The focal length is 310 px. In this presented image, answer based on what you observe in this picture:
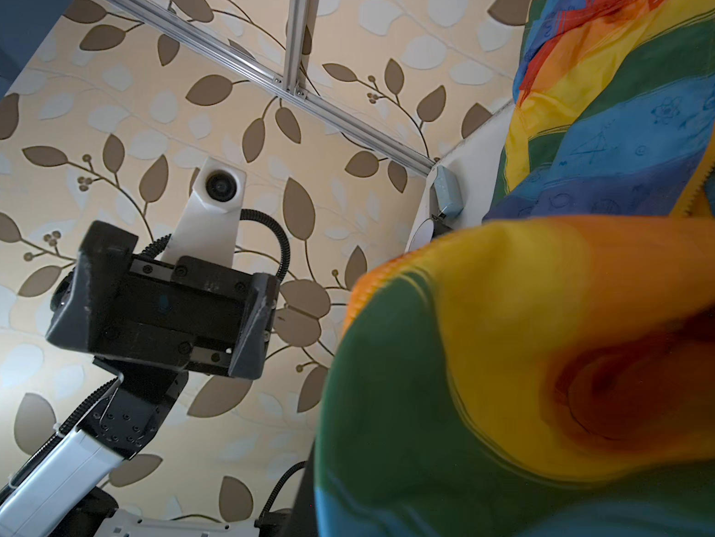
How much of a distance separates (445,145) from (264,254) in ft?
1.684

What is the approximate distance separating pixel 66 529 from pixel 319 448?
473 millimetres

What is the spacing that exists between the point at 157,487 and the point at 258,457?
207 millimetres

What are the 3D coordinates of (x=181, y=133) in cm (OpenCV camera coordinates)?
(-42.4, -30.5, 70.7)

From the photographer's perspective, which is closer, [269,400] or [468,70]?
[468,70]

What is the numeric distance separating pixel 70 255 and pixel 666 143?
3.037 ft

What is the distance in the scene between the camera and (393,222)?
84.5 centimetres

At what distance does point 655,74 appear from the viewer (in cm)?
25.5

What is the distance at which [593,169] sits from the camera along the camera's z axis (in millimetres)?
283

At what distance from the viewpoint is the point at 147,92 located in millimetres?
693

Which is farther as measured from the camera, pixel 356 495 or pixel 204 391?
pixel 204 391

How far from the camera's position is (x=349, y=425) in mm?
75

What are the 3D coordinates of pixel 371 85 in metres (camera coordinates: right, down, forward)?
(0.031, -0.384, 0.684)

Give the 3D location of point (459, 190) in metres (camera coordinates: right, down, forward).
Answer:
(0.194, -0.141, 0.604)

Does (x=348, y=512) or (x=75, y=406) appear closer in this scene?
(x=348, y=512)

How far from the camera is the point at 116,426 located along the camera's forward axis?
0.840 feet

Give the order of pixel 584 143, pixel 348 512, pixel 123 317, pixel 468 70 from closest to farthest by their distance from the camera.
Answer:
pixel 348 512 < pixel 123 317 < pixel 584 143 < pixel 468 70

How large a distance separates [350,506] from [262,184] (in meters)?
0.764

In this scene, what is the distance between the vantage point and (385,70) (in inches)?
25.11

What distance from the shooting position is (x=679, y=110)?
9.40 inches

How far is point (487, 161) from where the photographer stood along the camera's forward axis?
0.557m

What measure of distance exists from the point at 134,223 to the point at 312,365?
1.674 feet

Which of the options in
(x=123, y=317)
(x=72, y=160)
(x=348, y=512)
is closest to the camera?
(x=348, y=512)
